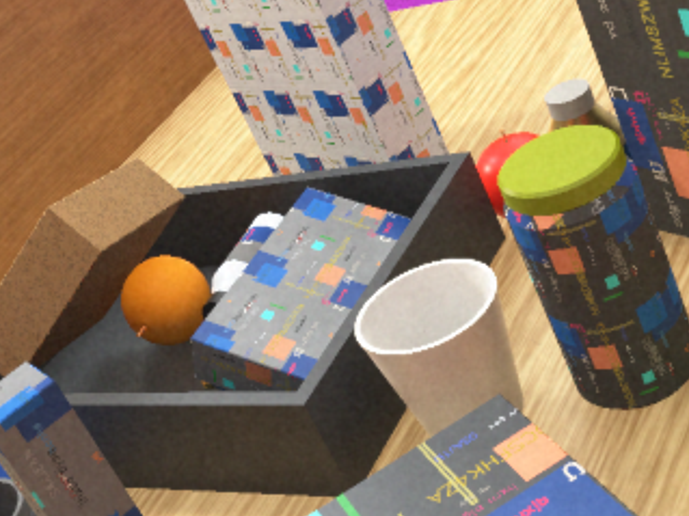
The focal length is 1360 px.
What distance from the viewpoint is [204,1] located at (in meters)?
1.081

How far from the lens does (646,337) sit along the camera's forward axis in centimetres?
74.3

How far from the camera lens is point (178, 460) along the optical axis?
869 mm

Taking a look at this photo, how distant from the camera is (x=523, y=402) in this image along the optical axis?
0.819 meters

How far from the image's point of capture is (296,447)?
0.803 meters

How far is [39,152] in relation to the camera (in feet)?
4.341

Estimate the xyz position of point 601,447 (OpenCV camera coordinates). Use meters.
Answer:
(0.143, 0.106, 0.759)

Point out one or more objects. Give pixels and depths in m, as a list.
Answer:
- jar (599, 266): 0.718 m

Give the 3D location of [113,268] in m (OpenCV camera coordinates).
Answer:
(-0.164, 0.008, 0.966)

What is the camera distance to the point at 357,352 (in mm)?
821

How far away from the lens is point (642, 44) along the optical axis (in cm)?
80.6
